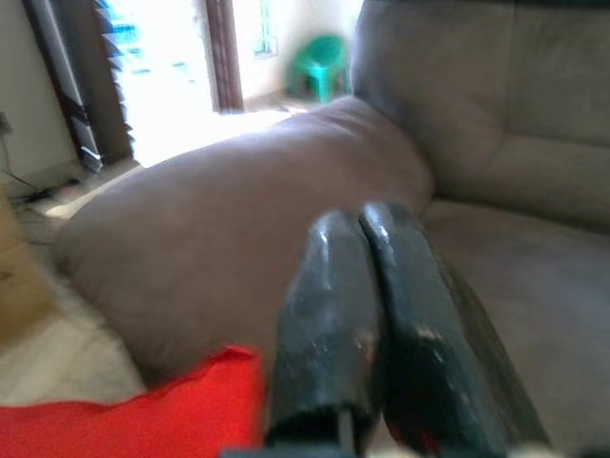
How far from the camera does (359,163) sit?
1.796 feet

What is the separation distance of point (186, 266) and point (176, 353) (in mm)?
73

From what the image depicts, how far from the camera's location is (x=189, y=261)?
34.1 cm

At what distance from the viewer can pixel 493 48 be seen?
59.5 centimetres

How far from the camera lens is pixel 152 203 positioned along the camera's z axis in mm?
378

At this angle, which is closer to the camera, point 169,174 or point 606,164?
point 169,174

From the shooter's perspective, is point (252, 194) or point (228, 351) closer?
point (228, 351)

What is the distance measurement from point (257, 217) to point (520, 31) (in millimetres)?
503

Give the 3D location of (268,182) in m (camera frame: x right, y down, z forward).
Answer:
(-0.041, -0.046, 0.437)

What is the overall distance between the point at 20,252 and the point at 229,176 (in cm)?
74.8

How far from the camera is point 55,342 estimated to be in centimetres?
94.4

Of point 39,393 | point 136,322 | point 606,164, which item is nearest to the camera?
point 136,322

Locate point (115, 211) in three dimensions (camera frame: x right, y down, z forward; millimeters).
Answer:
(-183, -12, 374)

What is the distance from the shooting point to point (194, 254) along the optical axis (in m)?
0.346

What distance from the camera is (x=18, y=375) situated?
86.5 cm

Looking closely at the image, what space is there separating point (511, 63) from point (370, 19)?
0.263 meters

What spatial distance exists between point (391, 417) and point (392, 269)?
26mm

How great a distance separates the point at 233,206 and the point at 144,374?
0.175 m

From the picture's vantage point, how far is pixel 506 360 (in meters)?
0.064

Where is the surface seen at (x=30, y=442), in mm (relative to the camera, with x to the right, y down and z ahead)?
(-213, 170, 301)

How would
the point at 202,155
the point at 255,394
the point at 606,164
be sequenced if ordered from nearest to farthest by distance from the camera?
the point at 255,394 < the point at 202,155 < the point at 606,164

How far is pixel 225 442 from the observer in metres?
0.229

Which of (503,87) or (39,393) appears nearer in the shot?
(503,87)
